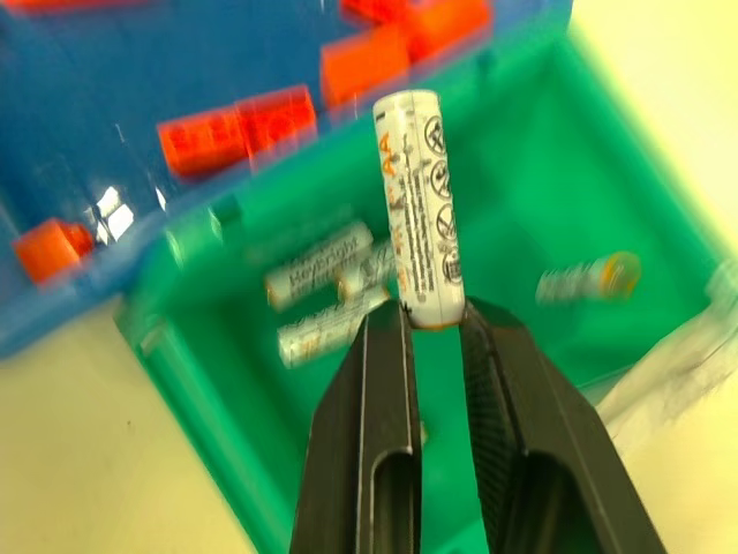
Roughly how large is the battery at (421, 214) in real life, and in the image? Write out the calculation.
True size: about 4.7 cm
Opposite edges: (403, 91), (438, 328)
Size in the image = sqrt((438 - 403)^2 + (328 - 91)^2) = 240 px
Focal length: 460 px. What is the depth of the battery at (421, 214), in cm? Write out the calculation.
Depth = focal length * true size / size in the image = 460 * 4.7 / 240 = 9.0 cm
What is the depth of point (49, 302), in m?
0.138
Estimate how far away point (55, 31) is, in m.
0.197
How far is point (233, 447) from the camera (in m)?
0.134
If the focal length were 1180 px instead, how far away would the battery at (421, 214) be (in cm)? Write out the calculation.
Depth = focal length * true size / size in the image = 1180 * 4.7 / 240 = 23.1 cm
